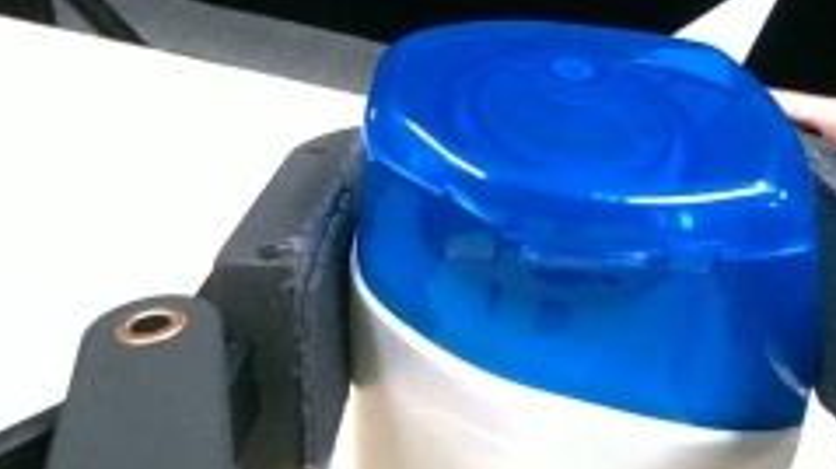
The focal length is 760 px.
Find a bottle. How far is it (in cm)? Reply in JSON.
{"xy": [582, 306], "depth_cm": 7.2}
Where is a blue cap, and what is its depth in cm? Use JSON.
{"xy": [589, 225], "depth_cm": 7.2}
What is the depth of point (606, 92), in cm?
8.8
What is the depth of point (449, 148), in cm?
7.6
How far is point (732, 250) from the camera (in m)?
0.074
